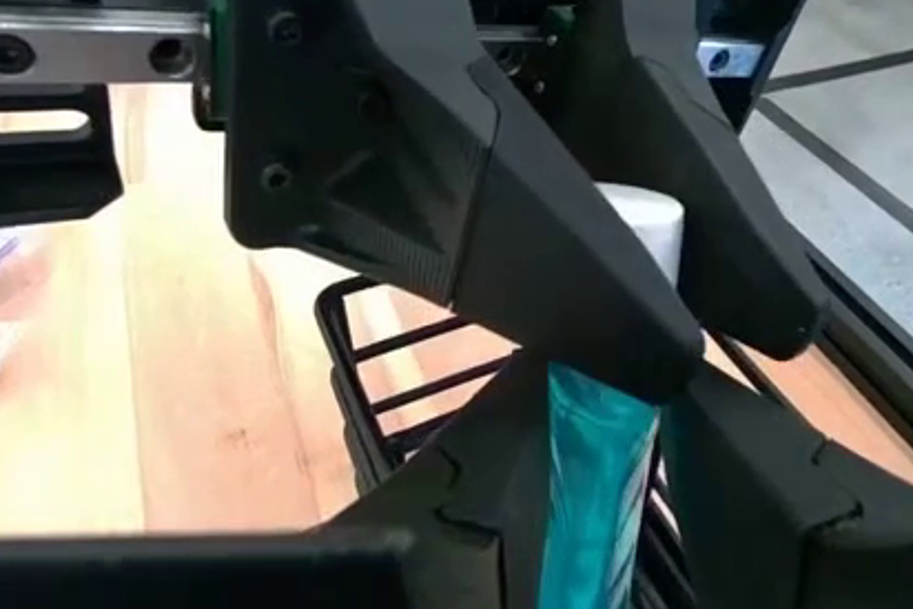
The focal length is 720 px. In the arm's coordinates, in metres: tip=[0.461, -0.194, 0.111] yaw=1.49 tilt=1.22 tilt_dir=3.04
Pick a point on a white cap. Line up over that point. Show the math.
White cap: at (648, 209)
Spot straight below the gripper: (613, 379)
Offset right in the picture ≈ 0.003 m
Offset up in the picture ≈ 0.010 m
Picture right, in the arm's axes = (cos(yaw), sin(yaw)) = (cos(1.49), sin(1.49)) = (0.081, 0.997)
Picture up, in the arm's axes = (-sin(yaw), cos(yaw)) = (-0.997, 0.081)
Move = offset right × picture right + offset up × picture up = 0.003 × (0.081, 0.997) + 0.010 × (-0.997, 0.081) = (-0.010, 0.004) m
New position = tip + move = (0.461, -0.194) + (-0.010, 0.004) = (0.451, -0.190) m
Length of the move = √((-0.010)² + 0.004²) = 0.011 m
Lined up before moving (within 0.02 m)? 0.011 < 0.02, so yes
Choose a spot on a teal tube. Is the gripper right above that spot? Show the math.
Teal tube: at (603, 419)
Spot straight below the gripper: (613, 379)
Offset right in the picture ≈ -0.002 m
Offset up in the picture ≈ -0.010 m
Picture right, in the arm's axes = (cos(yaw), sin(yaw)) = (cos(1.49), sin(1.49)) = (0.081, 0.997)
Picture up, in the arm's axes = (-sin(yaw), cos(yaw)) = (-0.997, 0.081)
Move = offset right × picture right + offset up × picture up = -0.002 × (0.081, 0.997) + (-0.010) × (-0.997, 0.081) = (0.010, -0.003) m
New position = tip + move = (0.461, -0.194) + (0.010, -0.003) = (0.471, -0.197) m
Length of the move = √(0.010² + (-0.003)²) = 0.010 m
Lined up (within 0.02 m)? 0.010 < 0.02, so yes
